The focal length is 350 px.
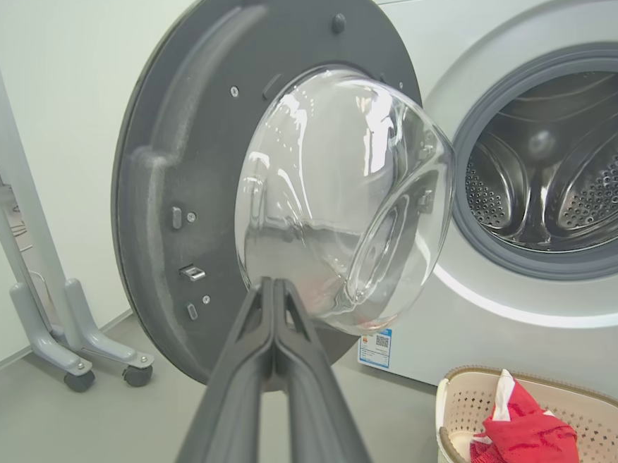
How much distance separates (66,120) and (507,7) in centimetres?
78.7

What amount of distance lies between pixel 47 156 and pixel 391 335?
788 millimetres

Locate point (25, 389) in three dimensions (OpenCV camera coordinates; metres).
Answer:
(-0.587, 0.330, 0.648)

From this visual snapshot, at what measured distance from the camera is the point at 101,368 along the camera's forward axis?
2.366 ft

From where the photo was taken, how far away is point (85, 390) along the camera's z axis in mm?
662

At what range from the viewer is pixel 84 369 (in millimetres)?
673

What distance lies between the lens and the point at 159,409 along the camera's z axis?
2.097 ft

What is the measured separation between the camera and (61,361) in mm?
695

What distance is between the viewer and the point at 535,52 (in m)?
0.45

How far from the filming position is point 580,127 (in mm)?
469

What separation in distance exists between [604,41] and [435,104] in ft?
0.64

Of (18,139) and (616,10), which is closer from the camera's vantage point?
(616,10)

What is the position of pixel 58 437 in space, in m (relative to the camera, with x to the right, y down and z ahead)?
(-0.446, 0.372, 0.566)

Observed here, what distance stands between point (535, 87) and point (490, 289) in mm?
323

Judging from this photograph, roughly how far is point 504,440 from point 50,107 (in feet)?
3.16

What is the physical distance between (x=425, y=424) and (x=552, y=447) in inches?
8.20

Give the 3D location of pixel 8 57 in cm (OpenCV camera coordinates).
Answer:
(-54.6, -31.9, 55.9)

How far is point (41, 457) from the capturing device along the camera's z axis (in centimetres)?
53.1

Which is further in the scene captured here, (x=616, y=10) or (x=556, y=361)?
(x=556, y=361)

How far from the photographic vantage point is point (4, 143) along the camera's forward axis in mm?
591

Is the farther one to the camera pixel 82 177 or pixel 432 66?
pixel 82 177
